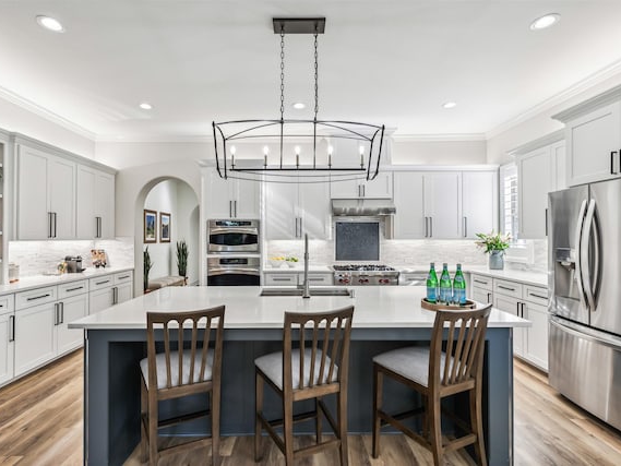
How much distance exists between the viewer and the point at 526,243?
4748mm

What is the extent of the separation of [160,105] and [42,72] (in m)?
1.16

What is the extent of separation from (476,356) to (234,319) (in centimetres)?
135

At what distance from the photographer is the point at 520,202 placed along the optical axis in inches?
168

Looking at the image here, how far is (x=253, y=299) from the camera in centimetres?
271

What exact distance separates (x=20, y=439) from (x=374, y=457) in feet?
7.79

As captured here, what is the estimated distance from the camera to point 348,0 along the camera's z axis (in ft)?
7.95

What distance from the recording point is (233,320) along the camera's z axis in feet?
6.79

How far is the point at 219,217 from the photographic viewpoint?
4993mm

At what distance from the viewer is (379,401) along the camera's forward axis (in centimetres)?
220

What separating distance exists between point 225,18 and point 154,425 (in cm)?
262

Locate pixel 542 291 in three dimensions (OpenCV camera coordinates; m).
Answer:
(2.20, 0.56, 3.54)

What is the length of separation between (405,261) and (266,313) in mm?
3782

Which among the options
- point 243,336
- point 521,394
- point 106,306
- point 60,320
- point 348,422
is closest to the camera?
point 243,336

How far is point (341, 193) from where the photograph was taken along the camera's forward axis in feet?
17.3

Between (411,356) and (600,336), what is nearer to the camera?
(411,356)

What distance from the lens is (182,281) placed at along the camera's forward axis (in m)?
7.59

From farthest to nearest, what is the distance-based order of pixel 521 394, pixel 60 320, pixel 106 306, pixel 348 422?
pixel 106 306
pixel 60 320
pixel 521 394
pixel 348 422

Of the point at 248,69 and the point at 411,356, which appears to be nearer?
the point at 411,356

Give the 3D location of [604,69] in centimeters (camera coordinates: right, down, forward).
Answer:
(269, -150, 344)

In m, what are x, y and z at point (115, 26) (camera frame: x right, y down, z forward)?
(-1.44, -1.52, 2.64)

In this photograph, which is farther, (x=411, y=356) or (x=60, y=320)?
(x=60, y=320)

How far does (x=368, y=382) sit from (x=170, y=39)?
2.95 metres
